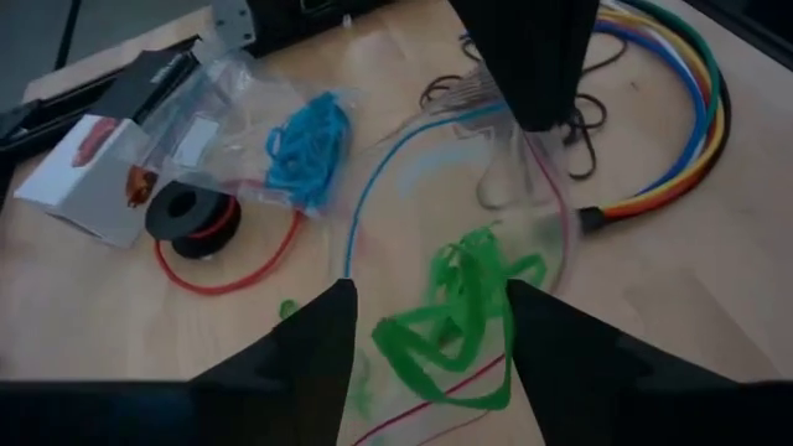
Suppose a robot drags the black spool a little to the left. Relative to the image, is that away from the centre or toward the centre? away from the centre
Sweeping your eyes across from the left edge, would the black spool be seen after or before the midpoint? before
